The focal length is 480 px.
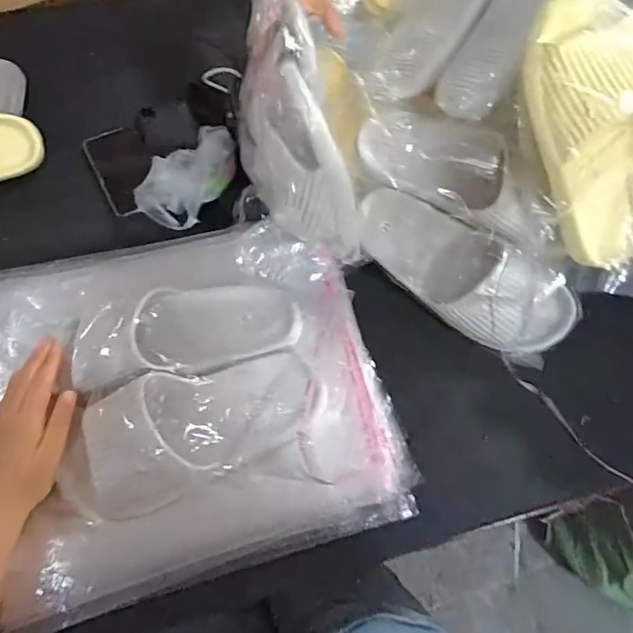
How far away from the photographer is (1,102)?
2.314ft

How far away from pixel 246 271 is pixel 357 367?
168 mm

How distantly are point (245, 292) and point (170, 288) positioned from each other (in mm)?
77

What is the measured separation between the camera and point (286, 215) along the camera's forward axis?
55.7 cm

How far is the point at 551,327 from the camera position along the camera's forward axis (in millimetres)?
520

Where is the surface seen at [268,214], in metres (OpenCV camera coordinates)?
(-0.057, -0.123, 0.555)

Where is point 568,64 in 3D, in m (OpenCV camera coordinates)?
(0.206, -0.207, 0.368)

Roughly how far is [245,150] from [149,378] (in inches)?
11.27

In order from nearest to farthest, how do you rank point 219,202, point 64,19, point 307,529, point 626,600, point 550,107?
point 550,107 < point 307,529 < point 219,202 < point 64,19 < point 626,600

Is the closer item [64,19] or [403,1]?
[403,1]

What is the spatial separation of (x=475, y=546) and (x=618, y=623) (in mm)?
332

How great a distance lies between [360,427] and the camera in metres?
0.481

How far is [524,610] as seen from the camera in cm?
116.3

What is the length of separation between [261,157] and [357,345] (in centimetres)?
24.6

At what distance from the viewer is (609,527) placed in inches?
41.31

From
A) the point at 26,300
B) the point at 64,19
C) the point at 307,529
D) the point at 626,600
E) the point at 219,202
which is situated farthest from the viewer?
the point at 626,600

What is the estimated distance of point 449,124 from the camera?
456mm

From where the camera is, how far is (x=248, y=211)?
564 mm

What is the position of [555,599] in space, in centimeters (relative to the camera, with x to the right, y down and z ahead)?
(54.7, 63.9, 115.8)

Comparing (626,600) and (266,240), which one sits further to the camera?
(626,600)

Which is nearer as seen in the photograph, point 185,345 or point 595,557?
point 185,345

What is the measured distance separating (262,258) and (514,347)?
0.297m

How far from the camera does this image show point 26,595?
44.7 cm
